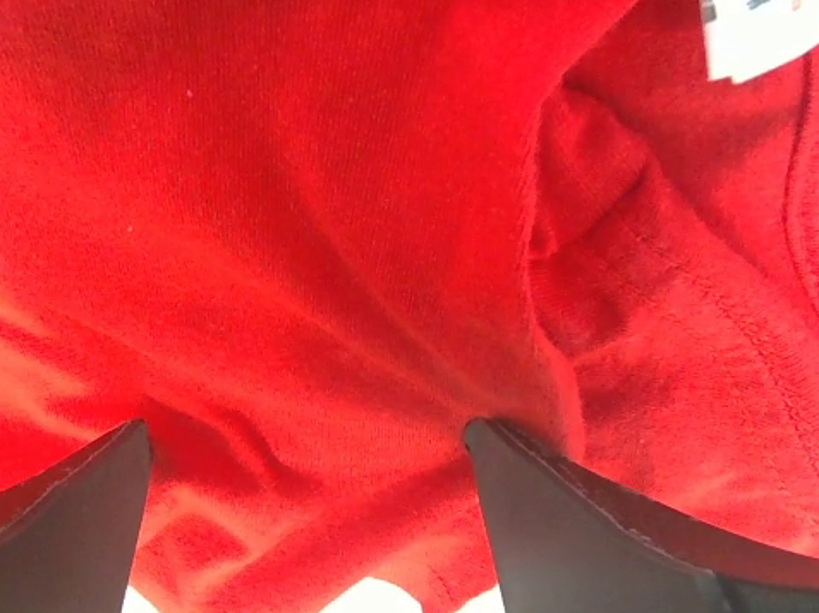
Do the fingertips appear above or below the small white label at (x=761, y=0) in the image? below
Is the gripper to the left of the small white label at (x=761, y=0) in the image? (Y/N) Y
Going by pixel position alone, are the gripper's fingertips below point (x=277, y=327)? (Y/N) Y
